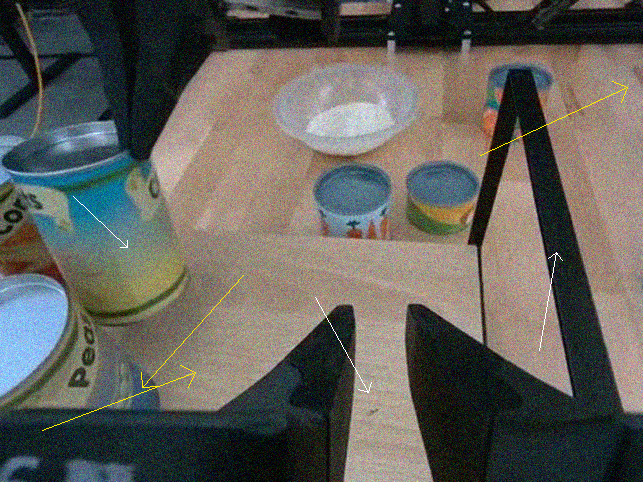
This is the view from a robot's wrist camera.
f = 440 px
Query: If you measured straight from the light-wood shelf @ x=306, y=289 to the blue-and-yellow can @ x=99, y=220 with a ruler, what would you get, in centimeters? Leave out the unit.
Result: 13.6
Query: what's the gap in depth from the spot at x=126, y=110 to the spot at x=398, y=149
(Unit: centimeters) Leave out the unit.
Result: 26.3
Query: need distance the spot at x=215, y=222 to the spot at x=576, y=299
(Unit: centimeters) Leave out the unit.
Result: 35.7
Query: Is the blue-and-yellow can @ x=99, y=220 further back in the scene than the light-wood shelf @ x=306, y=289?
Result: no
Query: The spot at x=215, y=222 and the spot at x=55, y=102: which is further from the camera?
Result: spot at x=55, y=102
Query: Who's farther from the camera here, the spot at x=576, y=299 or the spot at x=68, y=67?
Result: spot at x=68, y=67
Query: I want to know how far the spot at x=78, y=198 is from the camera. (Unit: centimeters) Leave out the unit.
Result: 21.8
